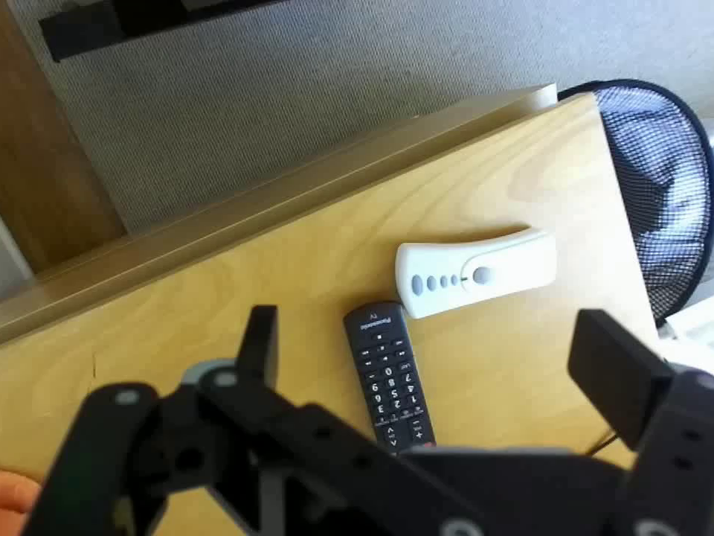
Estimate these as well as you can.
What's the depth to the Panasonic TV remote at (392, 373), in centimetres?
Around 46.3 cm.
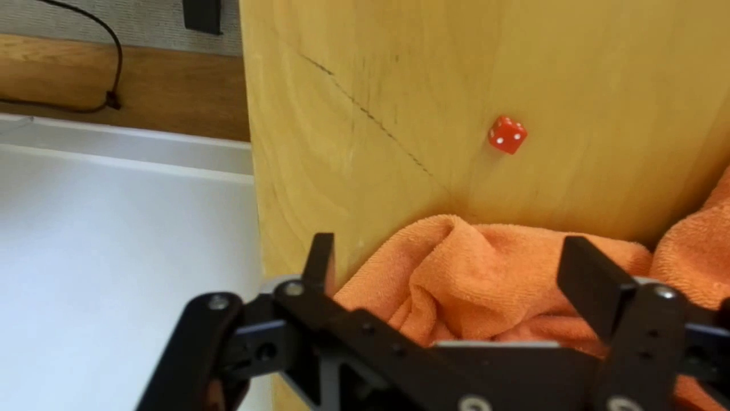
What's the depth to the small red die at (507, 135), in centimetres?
Around 23.9 cm.
